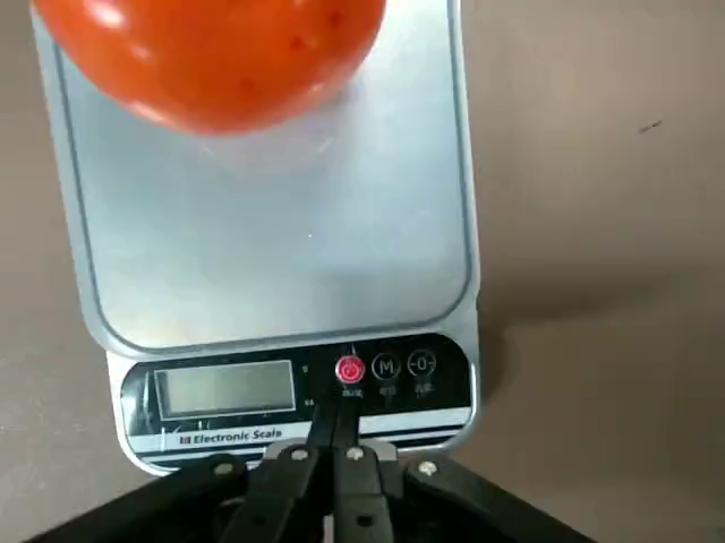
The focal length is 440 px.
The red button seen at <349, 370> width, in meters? 0.012 m
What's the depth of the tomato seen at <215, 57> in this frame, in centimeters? 9.5 cm
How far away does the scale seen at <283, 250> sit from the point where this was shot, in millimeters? 158 mm
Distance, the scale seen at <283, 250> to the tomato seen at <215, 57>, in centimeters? 7.4 cm
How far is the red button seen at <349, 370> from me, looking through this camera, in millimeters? 179 mm
